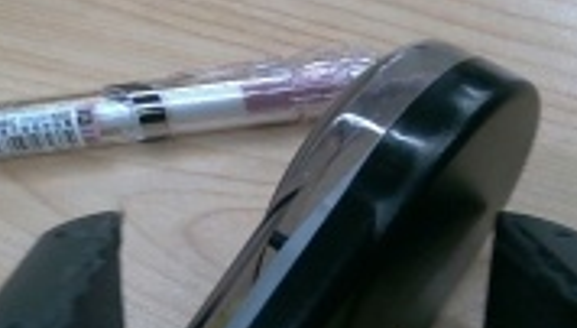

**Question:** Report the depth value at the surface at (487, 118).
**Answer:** 0.079m

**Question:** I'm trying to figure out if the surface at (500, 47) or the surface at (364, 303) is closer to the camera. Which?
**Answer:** the surface at (364, 303)

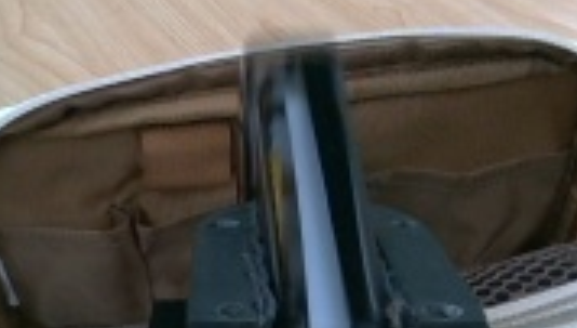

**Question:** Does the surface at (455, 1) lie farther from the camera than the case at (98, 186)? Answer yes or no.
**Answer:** yes

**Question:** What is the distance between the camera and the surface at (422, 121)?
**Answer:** 0.215m

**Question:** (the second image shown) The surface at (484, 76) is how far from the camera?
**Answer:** 0.210m

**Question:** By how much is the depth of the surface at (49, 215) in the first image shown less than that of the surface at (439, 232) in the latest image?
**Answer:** 0.107m

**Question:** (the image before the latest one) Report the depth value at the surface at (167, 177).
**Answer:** 0.139m

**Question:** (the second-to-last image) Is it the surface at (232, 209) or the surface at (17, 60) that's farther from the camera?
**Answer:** the surface at (17, 60)

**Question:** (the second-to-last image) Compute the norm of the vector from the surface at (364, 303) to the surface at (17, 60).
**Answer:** 0.119m

